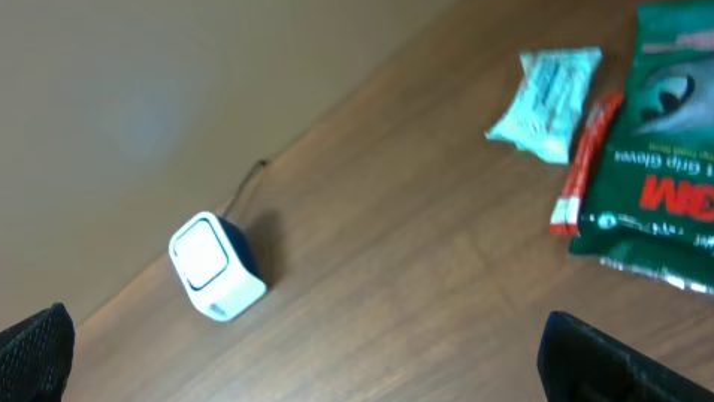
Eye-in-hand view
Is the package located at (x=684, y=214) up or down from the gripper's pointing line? Move the gripper down.
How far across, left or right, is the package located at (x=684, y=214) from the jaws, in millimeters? Best guess: 319 mm right.
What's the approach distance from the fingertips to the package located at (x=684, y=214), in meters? 0.280 m ahead.
